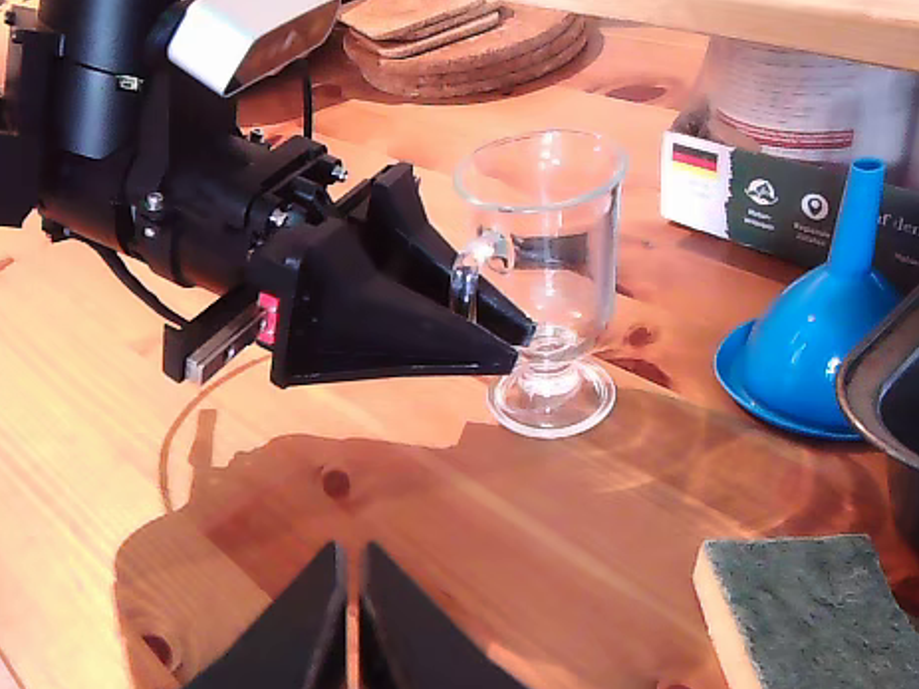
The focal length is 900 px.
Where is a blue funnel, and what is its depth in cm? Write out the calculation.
Location: (796, 346)
Opposite edges: (788, 419), (873, 159)
Apparent span = √((873 - 788)² + (419 - 159)²) = 274 px
True span ≈ 10.4 cm
Distance = focal length · true span / apparent span = 900 · 10.4 / 274 = 34.2 cm
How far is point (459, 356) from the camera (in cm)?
32.9
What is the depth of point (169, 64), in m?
0.310
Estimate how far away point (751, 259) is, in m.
0.466
